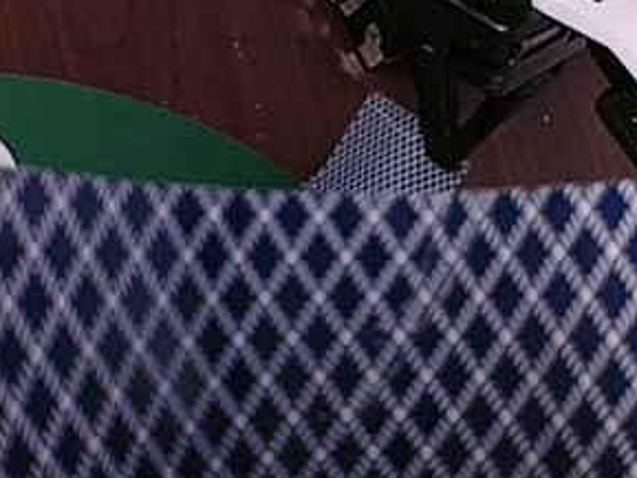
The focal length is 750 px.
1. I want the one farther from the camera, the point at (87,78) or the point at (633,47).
the point at (87,78)
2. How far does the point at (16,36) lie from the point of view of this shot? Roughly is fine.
30 cm
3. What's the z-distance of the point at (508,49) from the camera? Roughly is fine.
23 cm
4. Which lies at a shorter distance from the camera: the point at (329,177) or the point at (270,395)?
the point at (270,395)
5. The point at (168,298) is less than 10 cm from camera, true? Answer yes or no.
yes
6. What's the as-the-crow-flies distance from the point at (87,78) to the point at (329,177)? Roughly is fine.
13 cm
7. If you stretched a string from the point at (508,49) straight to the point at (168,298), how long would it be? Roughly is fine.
20 cm
